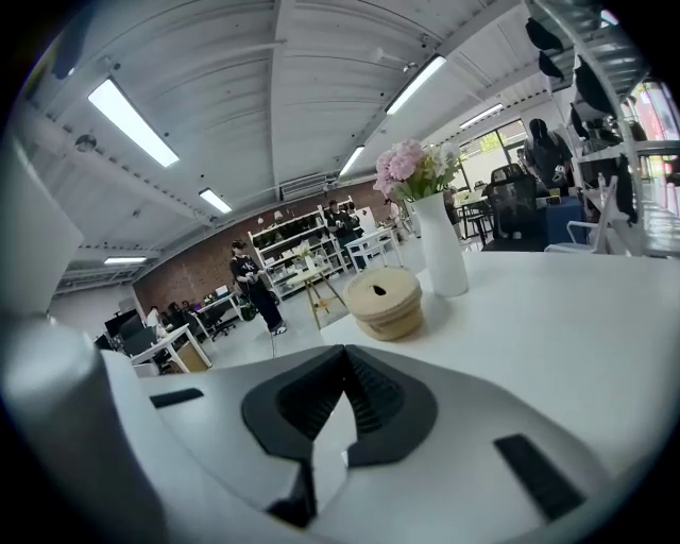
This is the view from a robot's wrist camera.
How far away does the point at 205,227 sit from the point where this was shot, in metres?
Answer:
3.64 m
How far into the scene is the point at 259,231, counting from the camera, in metres?
Answer:
4.25 m
In three-dimensional space, how far apart are the point at 259,231 and the point at 231,172, in metres?
Answer:
2.09 m
I'd like the distance from the camera to the point at 259,158. (in metres)
Answer:
2.39 m
Find the distance between the point at 231,172 and the camera. (in metres)
Answer:
2.31 m
